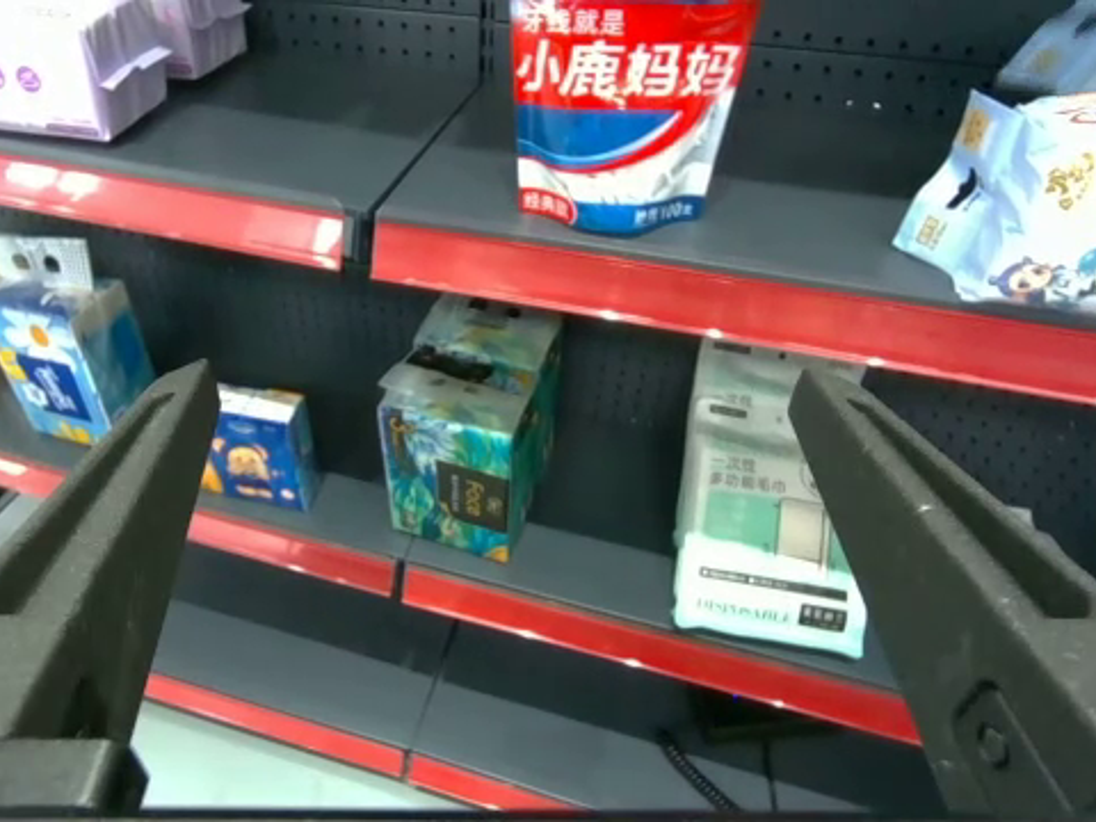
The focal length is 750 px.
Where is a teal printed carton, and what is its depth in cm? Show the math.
Pixel: (60, 332)
Edge pixels: (11, 380), (136, 325)
Size in pixels = sqrt((136 - 11)^2 + (380 - 325)^2) = 137 px
Physical size ≈ 14.5 cm
Depth = focal length * physical size / size in pixels = 750 * 14.5 / 137 = 79.4 cm
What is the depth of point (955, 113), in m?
0.611
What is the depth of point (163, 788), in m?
0.989
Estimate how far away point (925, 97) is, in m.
0.611
